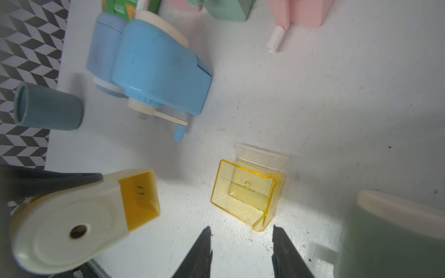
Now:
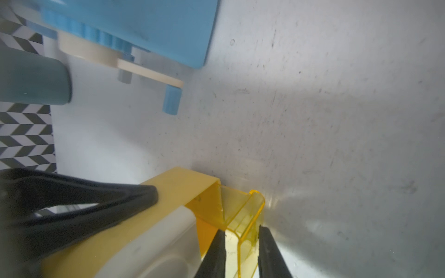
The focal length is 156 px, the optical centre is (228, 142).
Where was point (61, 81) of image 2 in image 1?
[77, 112]
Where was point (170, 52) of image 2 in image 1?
[182, 107]
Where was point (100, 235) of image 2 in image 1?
moved
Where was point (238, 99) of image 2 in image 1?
[219, 134]
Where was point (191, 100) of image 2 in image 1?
[190, 133]
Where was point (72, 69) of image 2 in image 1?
[87, 103]
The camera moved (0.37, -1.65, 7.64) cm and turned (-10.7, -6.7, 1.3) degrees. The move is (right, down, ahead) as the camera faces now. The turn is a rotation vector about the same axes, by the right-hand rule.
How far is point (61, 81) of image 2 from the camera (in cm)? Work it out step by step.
Match in image 1: (77, 112)
Lens distortion: small
Without the rotation = (77, 112) rotated by (10.7, 6.7, -1.3) degrees = (102, 88)
Parallax in x = 102 - 61 = 41 px
Pixels from centre = 102 - 228 = -126 px
Depth = (focal length * move right - pixels from centre * move ahead) / parallax = (156 * 0.37 - (-126) * 7.64) / 41 = (57.72 - (-962.64)) / 41 = 1020.36 / 41 = 24.9 cm
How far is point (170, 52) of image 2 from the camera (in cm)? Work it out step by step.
Match in image 1: (182, 107)
Lens distortion: small, but non-square pixels can throw off triangulation
Estimated depth ~ 10.1 cm
